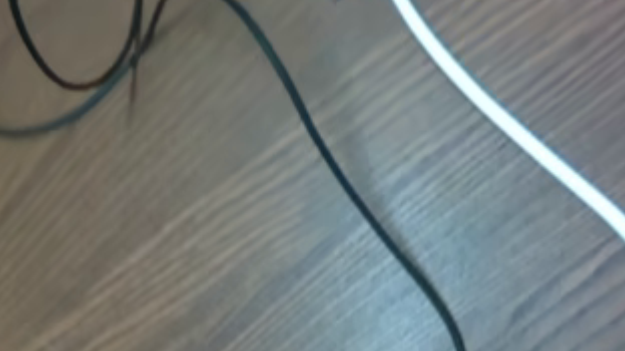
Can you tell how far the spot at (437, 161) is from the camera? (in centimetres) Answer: Estimated at 38.6 cm.
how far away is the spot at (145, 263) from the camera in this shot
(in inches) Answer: Roughly 16.8 in from the viewpoint.
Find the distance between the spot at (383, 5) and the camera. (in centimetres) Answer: That's 41.4 cm.
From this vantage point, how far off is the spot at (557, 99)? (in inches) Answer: I'd say 14.7 in.
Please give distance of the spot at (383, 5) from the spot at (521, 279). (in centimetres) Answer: Roughly 17.9 cm in a straight line.
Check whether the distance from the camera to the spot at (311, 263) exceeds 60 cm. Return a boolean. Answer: False
